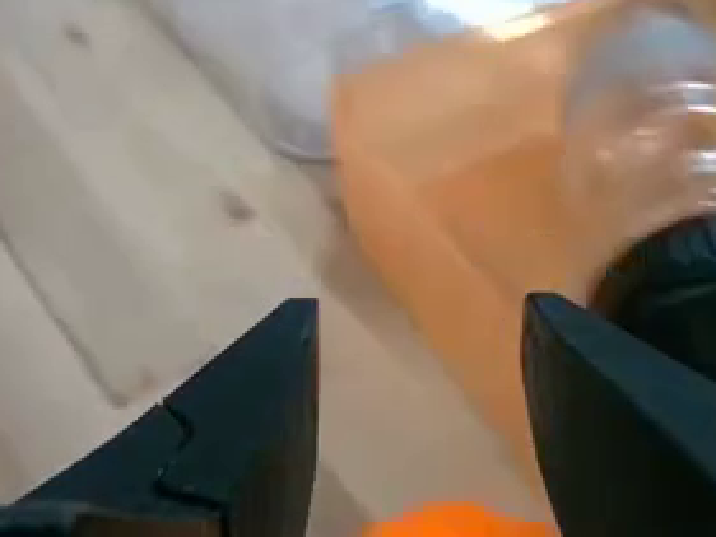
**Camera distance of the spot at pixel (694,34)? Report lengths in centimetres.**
Approx. 27.2 centimetres

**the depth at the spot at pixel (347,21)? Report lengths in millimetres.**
Approx. 423 millimetres

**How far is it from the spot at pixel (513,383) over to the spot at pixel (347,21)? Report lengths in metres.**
Approx. 0.246 metres

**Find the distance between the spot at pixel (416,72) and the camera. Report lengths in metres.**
Approx. 0.308 metres

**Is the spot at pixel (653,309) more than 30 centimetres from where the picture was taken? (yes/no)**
No

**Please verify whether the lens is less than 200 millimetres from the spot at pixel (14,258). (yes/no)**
No

